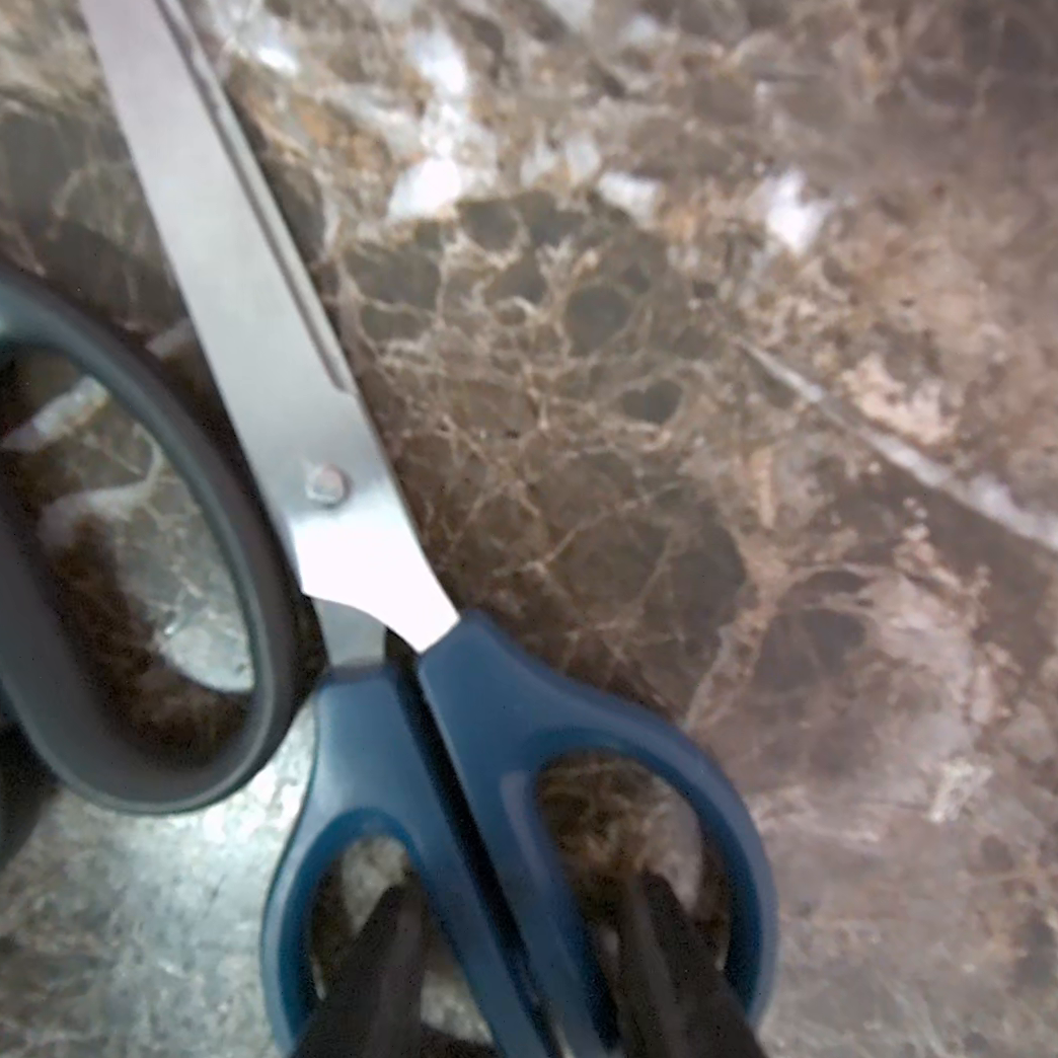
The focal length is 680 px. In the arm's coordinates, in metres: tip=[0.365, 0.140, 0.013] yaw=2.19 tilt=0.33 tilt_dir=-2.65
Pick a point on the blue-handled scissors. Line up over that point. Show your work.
Blue-handled scissors: pixel (492, 706)
Going straight down, the gripper lands at: (513, 925)
Error right in the image ≈ -0.003 m
Error up in the image ≈ 0.032 m
Image right, in the arm's axes = (cos(yaw), sin(yaw)) = (cos(2.19), sin(2.19)) = (-0.580, 0.814)
Image up, in the arm's axes = (-sin(yaw), cos(yaw)) = (-0.814, -0.580)
Move = error right · image right + error up · image up = -0.003 · (-0.580, 0.814) + 0.032 · (-0.814, -0.580) = (-0.024, -0.021) m
Goal = tip + move = (0.365, 0.140) + (-0.024, -0.021) = (0.341, 0.119) m
Length of the move = √((-0.024)² + (-0.021)²) = 0.032 m
Already lined up (within 0.02 m)? 0.032 ≥ 0.02, so no
